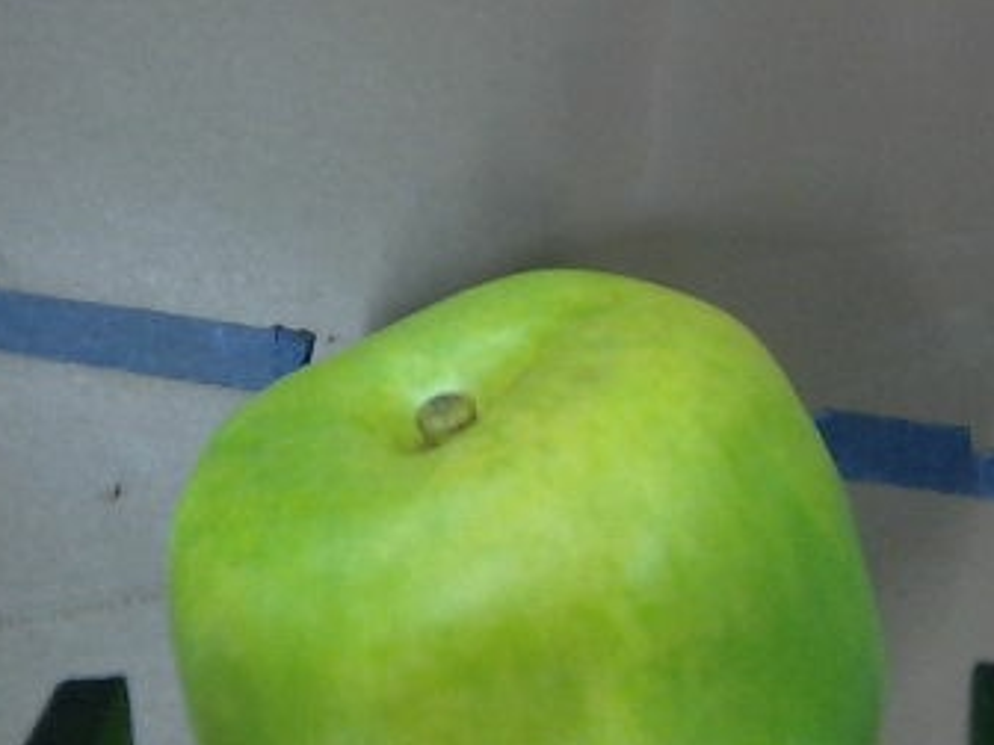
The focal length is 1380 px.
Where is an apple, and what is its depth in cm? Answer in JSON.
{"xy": [531, 637], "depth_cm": 12.6}
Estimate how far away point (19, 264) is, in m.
0.210
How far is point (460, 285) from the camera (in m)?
0.201
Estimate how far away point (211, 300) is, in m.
0.206
